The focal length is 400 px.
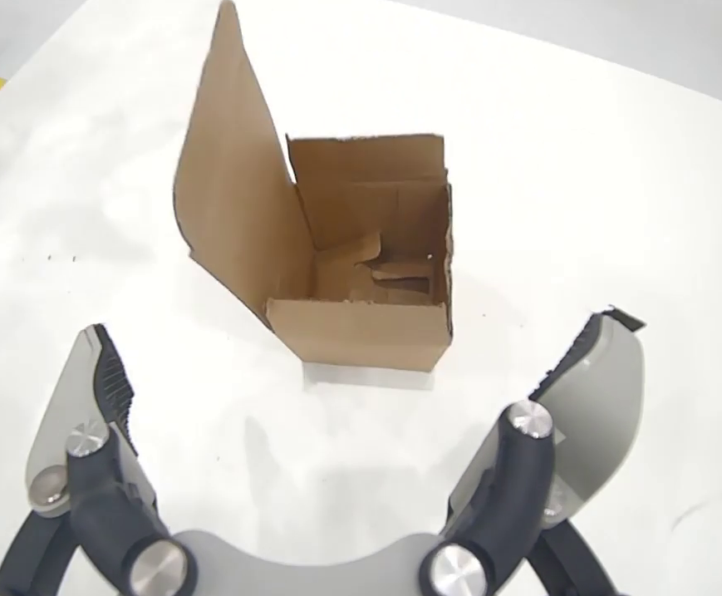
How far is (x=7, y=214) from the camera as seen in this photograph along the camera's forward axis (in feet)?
1.002

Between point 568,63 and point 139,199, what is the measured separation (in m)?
0.364

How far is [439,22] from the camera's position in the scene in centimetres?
34.5

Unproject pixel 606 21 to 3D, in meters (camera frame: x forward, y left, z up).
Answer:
(1.181, -0.739, 0.831)

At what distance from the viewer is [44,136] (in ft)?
1.090

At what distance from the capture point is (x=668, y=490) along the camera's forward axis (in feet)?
0.725

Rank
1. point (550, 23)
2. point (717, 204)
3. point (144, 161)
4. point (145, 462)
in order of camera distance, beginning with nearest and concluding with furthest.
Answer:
point (145, 462)
point (717, 204)
point (144, 161)
point (550, 23)

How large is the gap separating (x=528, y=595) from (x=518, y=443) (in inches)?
7.47

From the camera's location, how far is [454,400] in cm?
24.3

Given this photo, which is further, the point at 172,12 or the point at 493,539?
the point at 172,12

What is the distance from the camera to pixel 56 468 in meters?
0.076

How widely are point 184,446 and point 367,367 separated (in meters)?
0.126

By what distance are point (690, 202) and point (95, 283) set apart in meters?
0.431

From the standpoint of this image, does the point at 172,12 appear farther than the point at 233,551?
Yes

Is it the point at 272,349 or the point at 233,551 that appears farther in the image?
the point at 272,349

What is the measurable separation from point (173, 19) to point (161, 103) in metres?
0.114

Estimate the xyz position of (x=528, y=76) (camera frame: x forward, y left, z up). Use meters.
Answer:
(0.320, -0.133, 0.177)

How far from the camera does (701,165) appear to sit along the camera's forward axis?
285 millimetres

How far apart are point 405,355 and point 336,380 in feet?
0.180

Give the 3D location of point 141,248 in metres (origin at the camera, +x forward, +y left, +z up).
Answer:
(0.290, 0.170, 0.039)

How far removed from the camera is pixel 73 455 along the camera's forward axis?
0.244 feet

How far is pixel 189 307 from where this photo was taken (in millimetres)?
272

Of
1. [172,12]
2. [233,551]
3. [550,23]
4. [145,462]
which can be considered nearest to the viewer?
[233,551]
